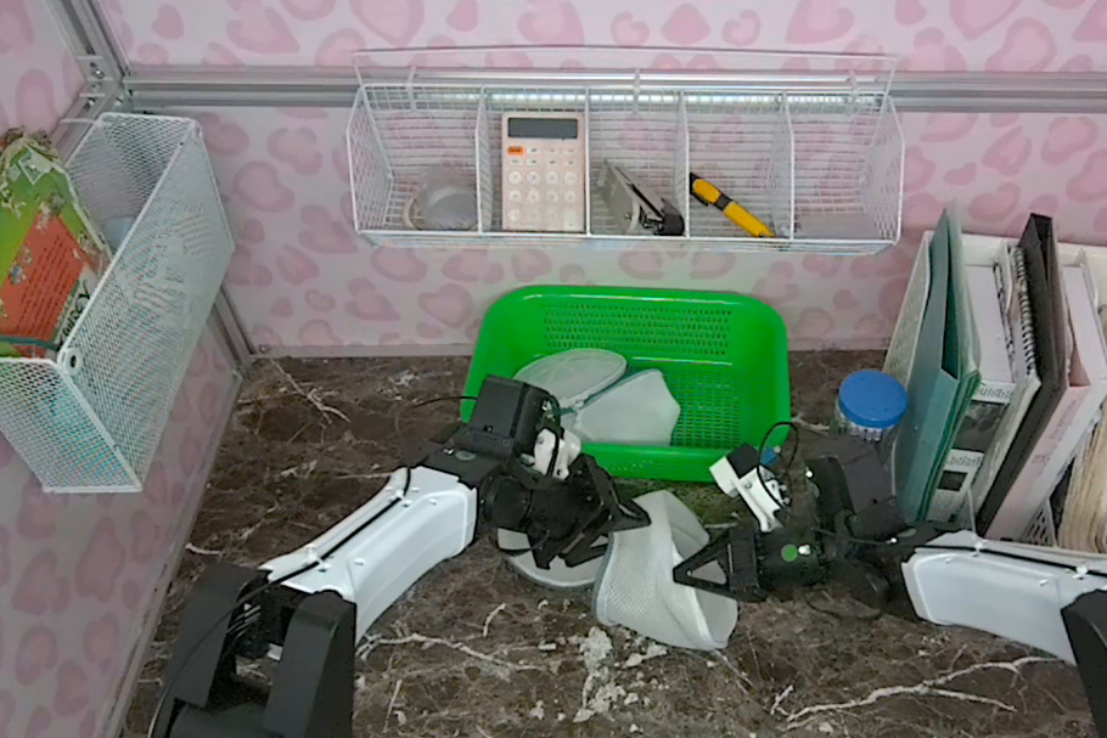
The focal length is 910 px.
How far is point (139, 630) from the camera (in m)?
1.02
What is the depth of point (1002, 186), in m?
1.09
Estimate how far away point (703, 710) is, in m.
0.91
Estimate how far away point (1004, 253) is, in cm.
93.9
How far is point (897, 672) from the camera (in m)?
0.94
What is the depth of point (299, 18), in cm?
93.1
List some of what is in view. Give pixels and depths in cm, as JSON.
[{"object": "white calculator", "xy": [544, 179], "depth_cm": 96.9}, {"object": "white book", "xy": [1060, 450], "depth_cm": 90.2}, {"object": "green red booklet", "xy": [24, 244], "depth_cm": 74.5}, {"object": "round metal tin", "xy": [448, 209], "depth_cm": 97.4}, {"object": "yellow black utility knife", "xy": [704, 190], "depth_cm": 100.9}, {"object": "black binder", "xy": [1038, 258], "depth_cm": 87.5}]
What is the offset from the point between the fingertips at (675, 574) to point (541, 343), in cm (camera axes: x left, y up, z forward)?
16.1, 25.3, 31.7
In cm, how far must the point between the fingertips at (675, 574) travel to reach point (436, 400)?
45.5
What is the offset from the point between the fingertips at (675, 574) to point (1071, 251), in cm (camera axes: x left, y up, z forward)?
-41.4, 32.7, 5.8
